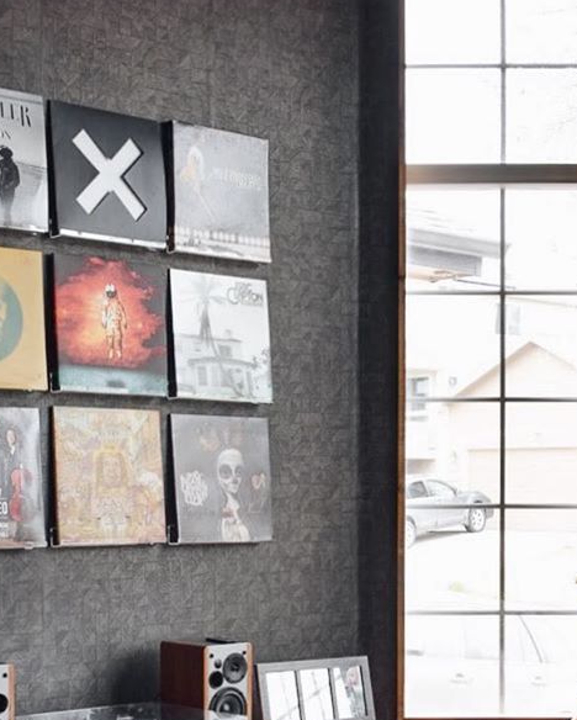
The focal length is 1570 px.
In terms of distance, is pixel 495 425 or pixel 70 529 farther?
pixel 495 425

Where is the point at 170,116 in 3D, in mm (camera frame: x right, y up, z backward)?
(-333, 687, -4480)

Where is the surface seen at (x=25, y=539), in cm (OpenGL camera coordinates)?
(-67, -46, -399)

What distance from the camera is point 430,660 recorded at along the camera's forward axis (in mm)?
4803

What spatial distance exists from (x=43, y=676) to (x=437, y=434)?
1.49 metres

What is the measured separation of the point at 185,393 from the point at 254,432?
0.93 feet

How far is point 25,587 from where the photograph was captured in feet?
13.2

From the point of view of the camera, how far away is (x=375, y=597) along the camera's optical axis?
4.82 metres

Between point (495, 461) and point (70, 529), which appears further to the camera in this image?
point (495, 461)

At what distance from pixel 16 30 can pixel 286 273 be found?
110cm

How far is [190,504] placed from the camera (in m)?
4.39

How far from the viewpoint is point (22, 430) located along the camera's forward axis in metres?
4.02

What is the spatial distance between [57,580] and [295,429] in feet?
3.14

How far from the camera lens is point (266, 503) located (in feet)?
15.0

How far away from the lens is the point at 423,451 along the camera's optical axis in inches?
192

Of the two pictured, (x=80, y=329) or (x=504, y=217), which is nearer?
(x=80, y=329)

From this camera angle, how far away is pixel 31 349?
405 centimetres

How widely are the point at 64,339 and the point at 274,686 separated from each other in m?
1.10

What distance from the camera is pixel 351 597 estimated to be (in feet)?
15.9

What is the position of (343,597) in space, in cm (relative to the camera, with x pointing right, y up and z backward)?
(17, -73, -481)

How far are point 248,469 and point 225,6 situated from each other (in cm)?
135
